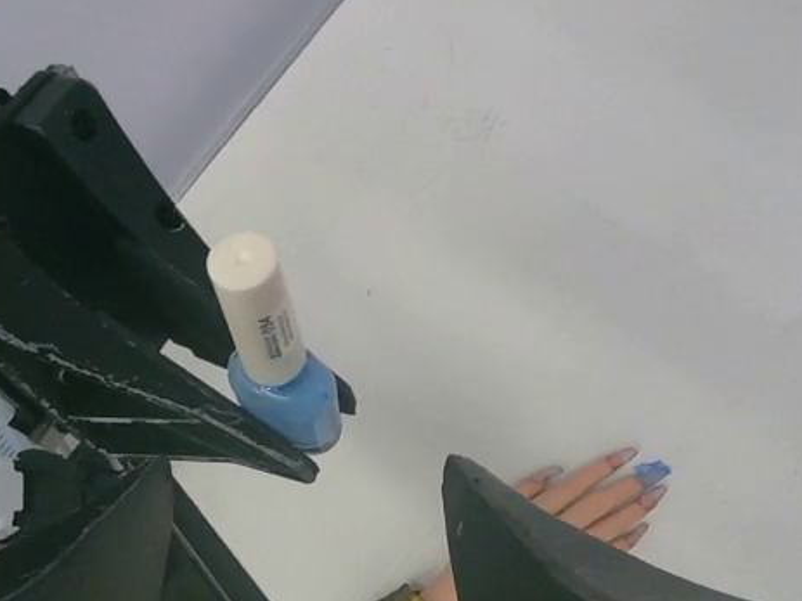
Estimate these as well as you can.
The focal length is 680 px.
Sideways adjustment for the small blue bottle @ [283, 383]? Report lengths in inches. 0.3 inches left
Report fingertip-to-white cap range. Report lengths in inches. 1.8 inches
Work out how far the small blue bottle @ [283, 383] is from the camera's viewpoint. Report lengths in inches. 7.0 inches
